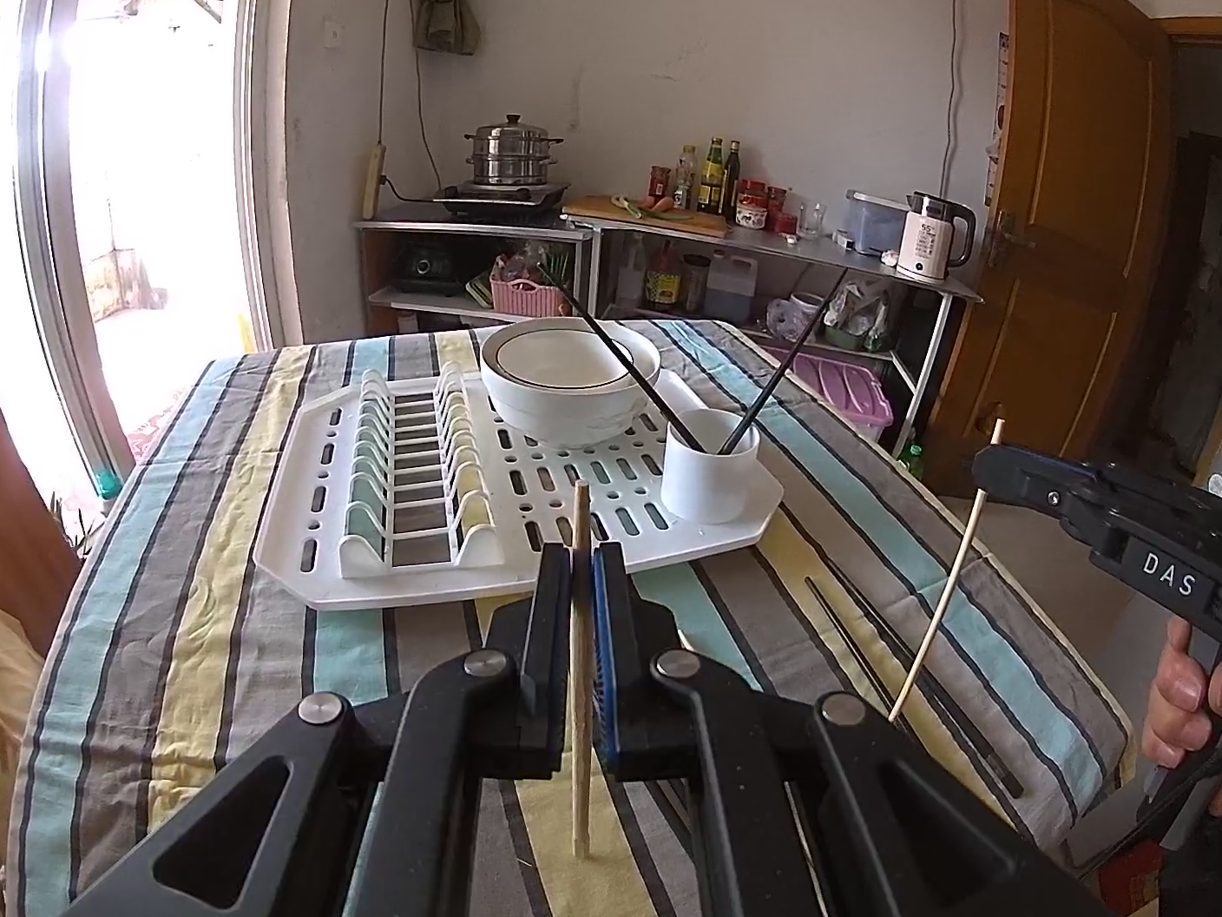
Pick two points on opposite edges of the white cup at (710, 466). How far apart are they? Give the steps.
True size ≈ 6.4 cm
Edge pixels: (665, 460), (752, 472)
Size in the image = √((752 − 665)² + (472 − 460)²) = 88 px
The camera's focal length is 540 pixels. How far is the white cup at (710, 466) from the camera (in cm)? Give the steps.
Distance from the camera = focal length × true size / size in the image = 540 × 6.4 / 88 = 39.3 cm
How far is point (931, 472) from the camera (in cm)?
153.9
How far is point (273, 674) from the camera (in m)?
0.25
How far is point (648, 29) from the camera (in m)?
1.42
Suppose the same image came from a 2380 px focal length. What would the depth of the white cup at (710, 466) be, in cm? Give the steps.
Distance from the camera = focal length × true size / size in the image = 2380 × 6.4 / 88 = 173.1 cm
